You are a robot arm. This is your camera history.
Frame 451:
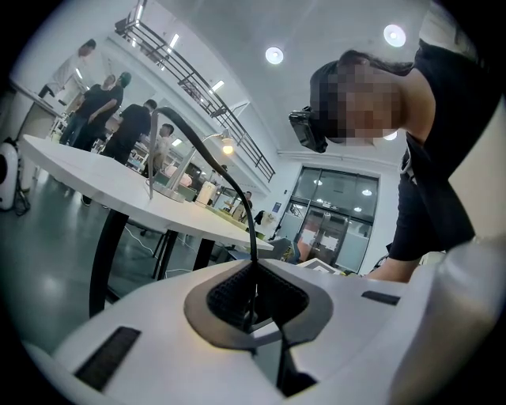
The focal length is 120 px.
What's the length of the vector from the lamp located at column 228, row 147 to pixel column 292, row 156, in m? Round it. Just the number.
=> 5.6
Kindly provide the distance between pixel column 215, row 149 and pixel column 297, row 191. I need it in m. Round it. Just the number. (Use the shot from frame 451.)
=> 3.8
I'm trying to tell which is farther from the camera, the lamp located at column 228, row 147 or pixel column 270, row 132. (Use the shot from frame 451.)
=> pixel column 270, row 132
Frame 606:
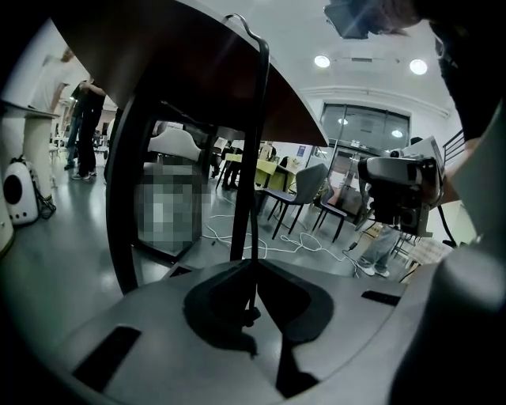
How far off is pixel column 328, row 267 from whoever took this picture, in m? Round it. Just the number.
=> 0.9
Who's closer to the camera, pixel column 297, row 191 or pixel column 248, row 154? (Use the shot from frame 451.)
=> pixel column 248, row 154
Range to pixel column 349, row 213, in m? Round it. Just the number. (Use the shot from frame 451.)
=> 3.7
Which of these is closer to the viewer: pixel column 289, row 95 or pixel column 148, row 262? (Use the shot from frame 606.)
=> pixel column 289, row 95
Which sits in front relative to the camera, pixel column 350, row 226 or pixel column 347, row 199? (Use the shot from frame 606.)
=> pixel column 350, row 226
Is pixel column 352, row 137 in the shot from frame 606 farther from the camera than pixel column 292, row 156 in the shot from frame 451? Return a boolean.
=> false
